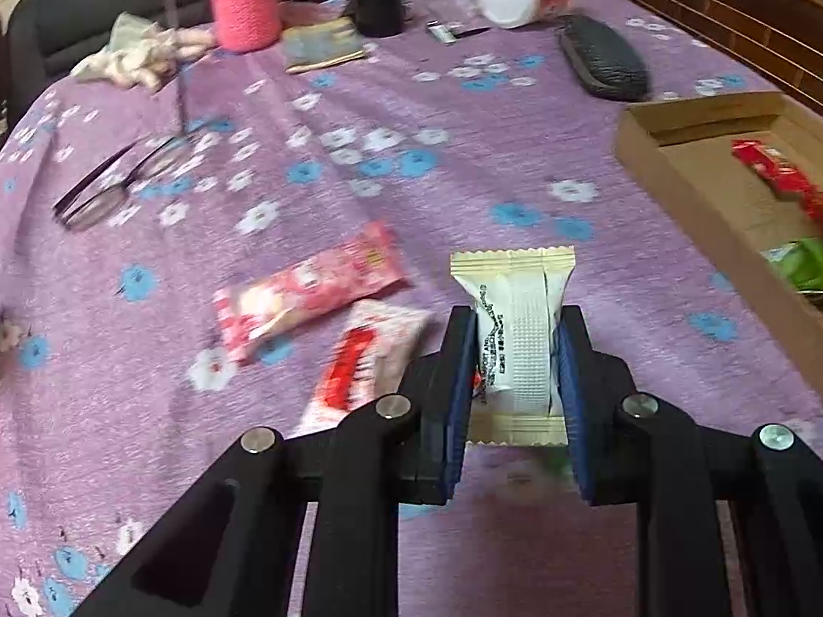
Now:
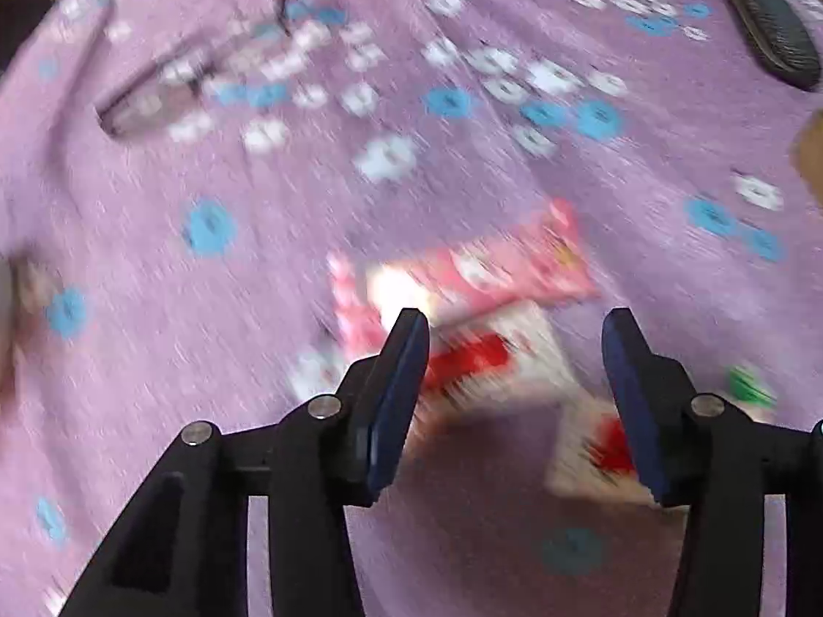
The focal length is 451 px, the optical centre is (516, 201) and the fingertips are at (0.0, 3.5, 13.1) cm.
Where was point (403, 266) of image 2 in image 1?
[265, 284]
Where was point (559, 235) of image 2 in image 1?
[372, 244]
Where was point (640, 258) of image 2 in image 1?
[449, 254]
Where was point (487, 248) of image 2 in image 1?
[316, 259]
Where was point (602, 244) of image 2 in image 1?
[413, 247]
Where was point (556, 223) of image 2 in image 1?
[371, 237]
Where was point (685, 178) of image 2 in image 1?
[495, 191]
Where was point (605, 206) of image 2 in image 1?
[418, 222]
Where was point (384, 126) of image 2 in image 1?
[257, 196]
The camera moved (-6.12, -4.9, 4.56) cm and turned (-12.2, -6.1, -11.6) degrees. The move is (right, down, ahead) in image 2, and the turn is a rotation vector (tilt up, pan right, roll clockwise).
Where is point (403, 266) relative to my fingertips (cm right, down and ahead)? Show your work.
In image 1: (265, 284)
Lens distortion: significant, but it mostly cancels in the depth
With the camera's turn undone = (265, 284) rotated by (12.2, 6.1, 11.6) degrees = (324, 141)
Parallax in y = 141 - 266 = -125 px
Pixels from centre = 141 - 201 = -60 px
Depth = (focal length × move down - pixels from centre × move ahead) / parallax = (451 × (-4.9) - (-60) × 4.56) / (-125) = (-2209.9 - (-273.6)) / (-125) = -1936.3 / (-125) = 15.5 cm
Right of the camera = (x - centre x) × depth / focal length = (403 - 516) × 15.5 / 451 = -3.9 cm
Down from the camera = (y - centre y) × depth / focal length = (266 - 201) × 15.5 / 451 = 2.2 cm
From the fingertips = (right, down, depth) - fingertips = (-3.9, 2.2, 15.5) - (0.0, 3.5, 13.1) = (-3.9, -1.3, 2.4) cm
If I closed now, would that point be between the fingertips? no
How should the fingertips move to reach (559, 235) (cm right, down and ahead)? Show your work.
In image 1: (372, 244)
Lens distortion: small
With the camera's turn undone = (372, 244) rotated by (12.2, 6.1, 11.6) degrees = (426, 124)
Parallax in x = 426 - 559 = -133 px
Pixels from centre = 426 - 516 = -90 px
Depth = (focal length × move right - pixels from centre × move ahead) / parallax = (451 × (-6.12) - (-90) × 4.56) / (-133) = (-2760.12 - (-410.4)) / (-133) = -2349.72 / (-133) = 17.7 cm
Right of the camera = (x - centre x) × depth / focal length = (559 - 516) × 17.7 / 451 = 1.7 cm
Down from the camera = (y - centre y) × depth / focal length = (235 - 201) × 17.7 / 451 = 1.3 cm
From the fingertips = (right, down, depth) - fingertips = (1.7, 1.3, 17.7) - (0.0, 3.5, 13.1) = (1.7, -2.2, 4.6) cm
If I closed now, would that point be between the fingertips? no
